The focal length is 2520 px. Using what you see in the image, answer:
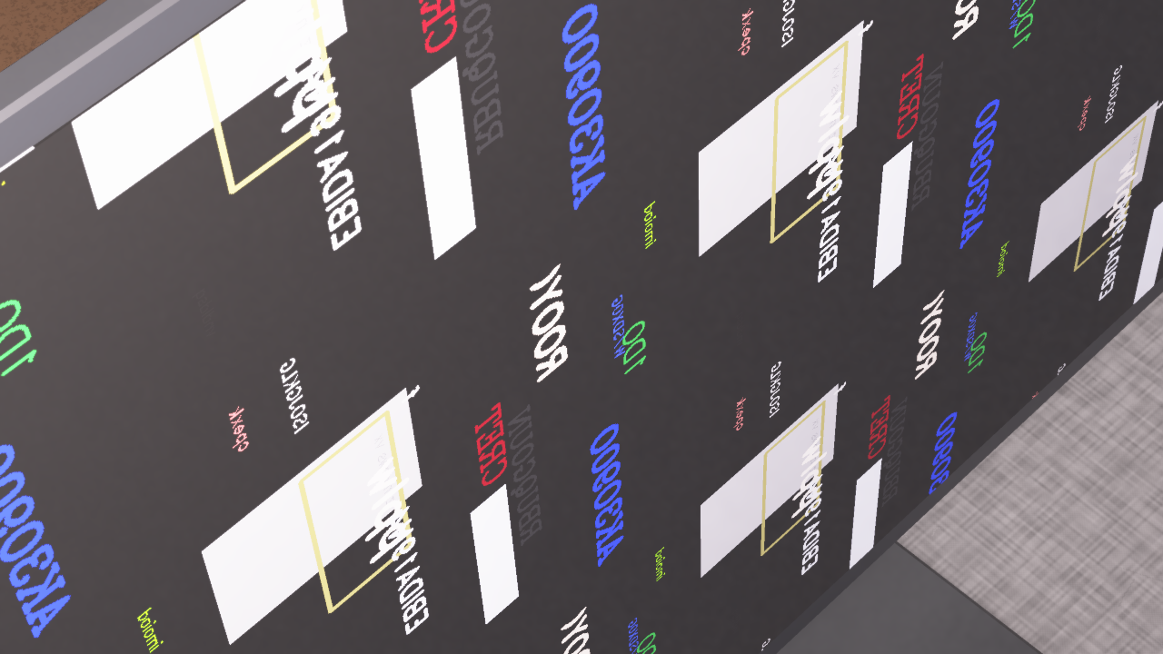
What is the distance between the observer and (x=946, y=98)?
0.591 m

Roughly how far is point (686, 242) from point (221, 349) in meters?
0.136

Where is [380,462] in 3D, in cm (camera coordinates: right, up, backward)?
(-3.9, -2.7, -49.3)

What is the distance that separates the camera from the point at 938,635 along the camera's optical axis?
0.805m

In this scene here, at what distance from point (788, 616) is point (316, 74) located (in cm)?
34.7

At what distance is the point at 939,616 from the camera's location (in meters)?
0.809

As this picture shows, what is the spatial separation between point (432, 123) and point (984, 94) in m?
0.209

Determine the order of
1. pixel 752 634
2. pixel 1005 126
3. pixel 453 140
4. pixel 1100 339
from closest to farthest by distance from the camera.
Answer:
pixel 453 140 → pixel 1005 126 → pixel 752 634 → pixel 1100 339

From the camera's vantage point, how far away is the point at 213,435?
44.4 cm

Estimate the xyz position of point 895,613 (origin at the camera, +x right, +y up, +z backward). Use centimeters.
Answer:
(10.1, -9.2, -81.0)

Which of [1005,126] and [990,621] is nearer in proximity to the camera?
[1005,126]

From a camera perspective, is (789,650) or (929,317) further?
(789,650)

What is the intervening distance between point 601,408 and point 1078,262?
0.224 meters

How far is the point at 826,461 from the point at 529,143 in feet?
0.741

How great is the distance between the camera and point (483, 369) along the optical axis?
1.647ft

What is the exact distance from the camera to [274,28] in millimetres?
391

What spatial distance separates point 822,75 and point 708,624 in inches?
7.47

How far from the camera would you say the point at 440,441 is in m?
0.506

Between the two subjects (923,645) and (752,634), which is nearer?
(752,634)

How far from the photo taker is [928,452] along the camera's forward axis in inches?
28.42

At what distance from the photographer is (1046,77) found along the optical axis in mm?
628

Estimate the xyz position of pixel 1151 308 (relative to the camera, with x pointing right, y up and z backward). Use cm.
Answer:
(20.2, 0.7, -89.2)

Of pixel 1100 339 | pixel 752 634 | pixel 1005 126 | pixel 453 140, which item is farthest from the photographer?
pixel 1100 339
